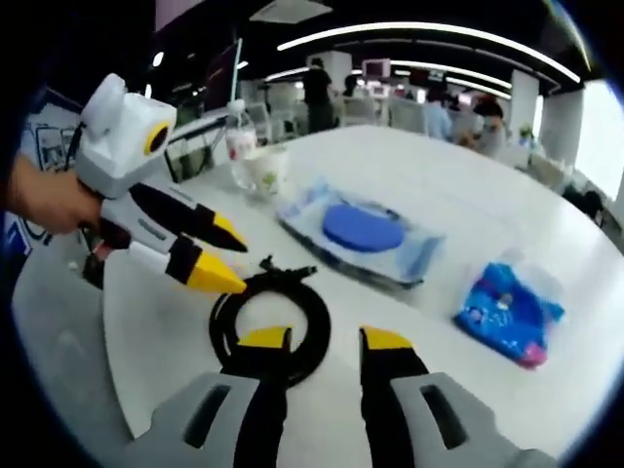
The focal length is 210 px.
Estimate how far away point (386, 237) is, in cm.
23.6
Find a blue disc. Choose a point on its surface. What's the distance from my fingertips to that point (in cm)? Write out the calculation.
Where the fingertips would meet: at (339, 321), depth ≈ 12.8 cm
Blue disc: at (356, 229), depth ≈ 24.9 cm
Forward = object depth − fingertip depth = 24.9 − 12.8 = 12.1 cm
Right of the fingertips ≈ 3.1 cm
Down from the fingertips ≈ -6.5 cm
Straight-line distance = √(forward² + right² + down²) = √(12.1² + 3.1² + (-6.5)²) = 14.1 cm
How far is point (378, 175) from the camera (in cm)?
41.4
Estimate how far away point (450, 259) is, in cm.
21.8
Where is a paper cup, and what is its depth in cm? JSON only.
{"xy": [267, 163], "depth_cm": 28.9}
